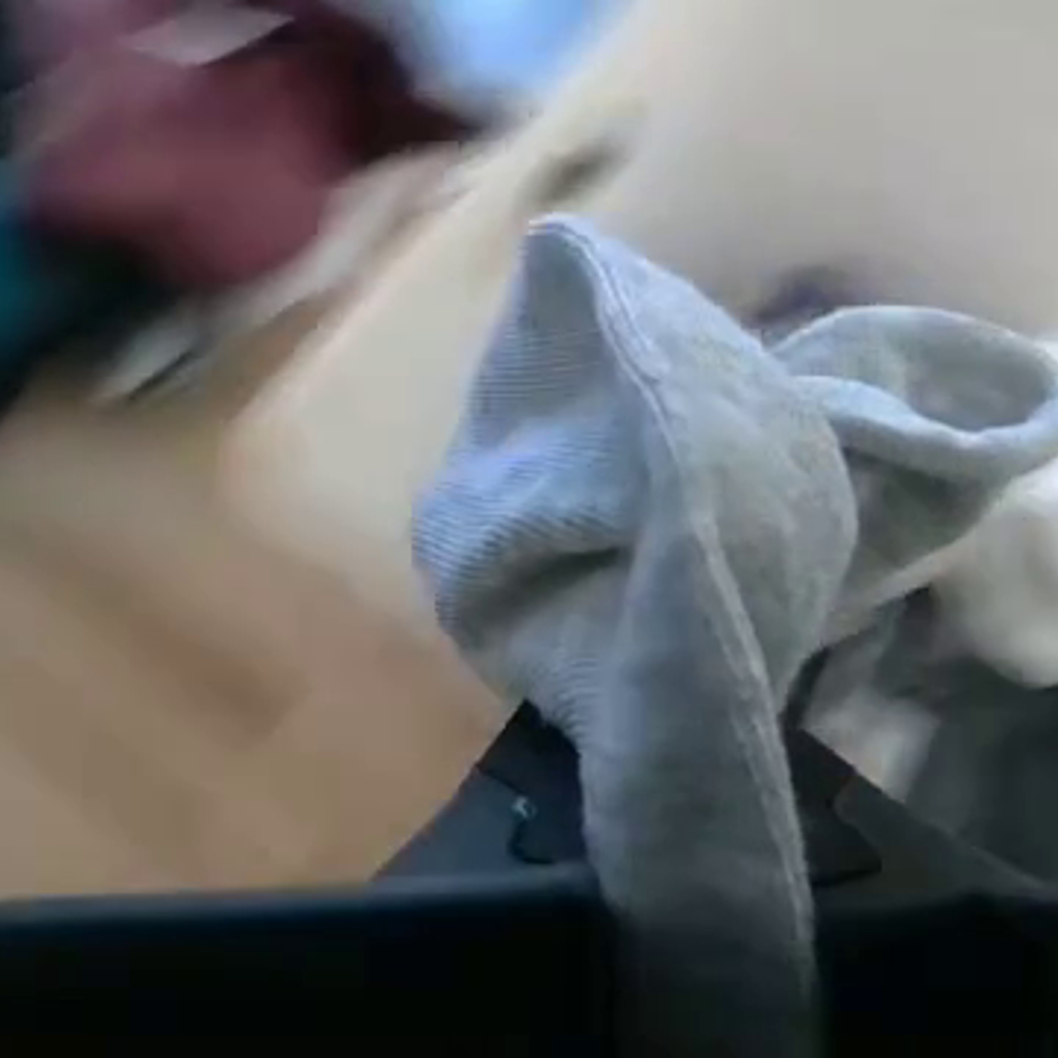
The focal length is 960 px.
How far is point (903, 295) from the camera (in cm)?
44.5
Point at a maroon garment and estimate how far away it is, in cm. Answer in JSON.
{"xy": [189, 160], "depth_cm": 46.3}
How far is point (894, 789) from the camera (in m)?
0.301
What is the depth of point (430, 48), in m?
0.566
